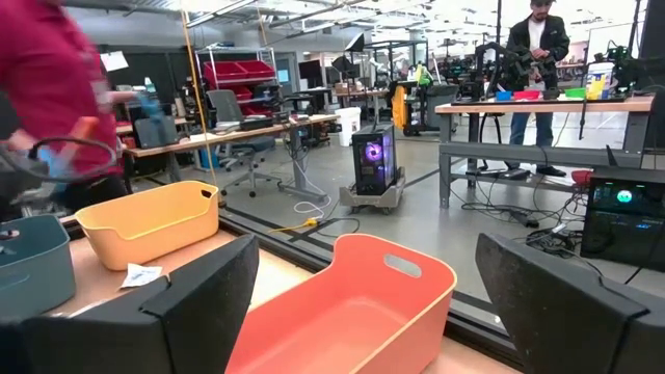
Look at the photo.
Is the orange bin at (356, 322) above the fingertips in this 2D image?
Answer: No.
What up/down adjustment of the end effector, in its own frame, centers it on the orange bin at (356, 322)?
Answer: Down: 19.7 centimeters.
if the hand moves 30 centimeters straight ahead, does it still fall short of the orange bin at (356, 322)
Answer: No.
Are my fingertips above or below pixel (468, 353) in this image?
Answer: Above.
